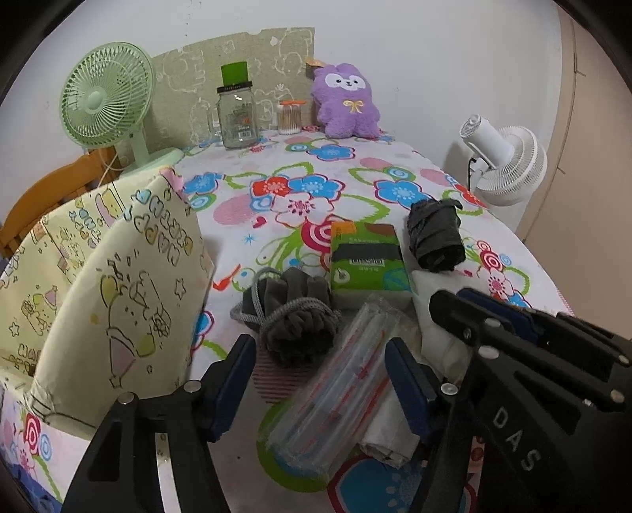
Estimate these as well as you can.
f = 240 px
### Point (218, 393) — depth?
Roughly 6.9 cm.

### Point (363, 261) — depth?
Roughly 16.3 cm.

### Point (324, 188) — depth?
Roughly 28.7 cm.

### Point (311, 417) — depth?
Roughly 9.8 cm.

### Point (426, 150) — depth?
Roughly 65.1 cm.

